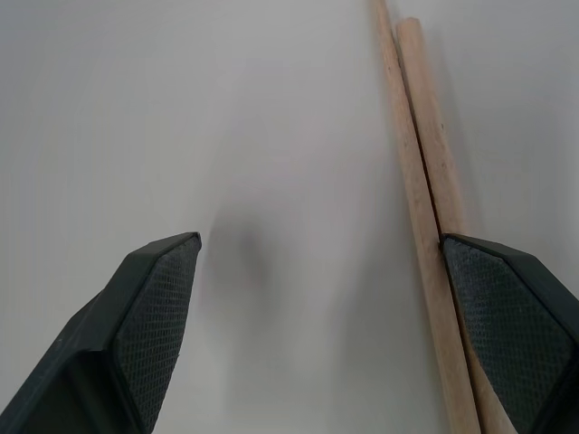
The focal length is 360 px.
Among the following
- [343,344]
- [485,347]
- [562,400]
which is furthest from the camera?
[343,344]

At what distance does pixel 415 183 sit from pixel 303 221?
0.04m

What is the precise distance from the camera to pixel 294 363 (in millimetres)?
109

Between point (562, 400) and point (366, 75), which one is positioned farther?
point (366, 75)

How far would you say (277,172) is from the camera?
0.12 metres

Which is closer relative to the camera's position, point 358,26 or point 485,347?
point 485,347

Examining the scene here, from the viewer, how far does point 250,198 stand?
119mm

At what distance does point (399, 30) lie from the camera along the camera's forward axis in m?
0.12

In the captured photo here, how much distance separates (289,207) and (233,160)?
0.083 ft

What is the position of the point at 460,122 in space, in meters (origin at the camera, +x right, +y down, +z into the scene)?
(0.056, -0.031, 0.116)

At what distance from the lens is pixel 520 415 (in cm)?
6.7

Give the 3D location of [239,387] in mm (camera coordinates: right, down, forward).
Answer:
(-15, 51, 108)

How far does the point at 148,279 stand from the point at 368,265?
6.7 centimetres

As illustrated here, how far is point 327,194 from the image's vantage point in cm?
11.7

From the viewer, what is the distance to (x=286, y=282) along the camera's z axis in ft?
0.37

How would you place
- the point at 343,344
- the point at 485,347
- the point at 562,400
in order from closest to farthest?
the point at 562,400 < the point at 485,347 < the point at 343,344

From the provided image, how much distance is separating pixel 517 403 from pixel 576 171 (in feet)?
0.27

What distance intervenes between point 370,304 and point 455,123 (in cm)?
6.5

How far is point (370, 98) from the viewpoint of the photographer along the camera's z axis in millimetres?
120

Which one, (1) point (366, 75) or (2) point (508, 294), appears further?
(1) point (366, 75)

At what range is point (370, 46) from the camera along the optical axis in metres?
0.12

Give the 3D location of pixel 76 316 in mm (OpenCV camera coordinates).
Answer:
(-37, 17, 63)

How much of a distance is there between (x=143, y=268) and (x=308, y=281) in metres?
0.06
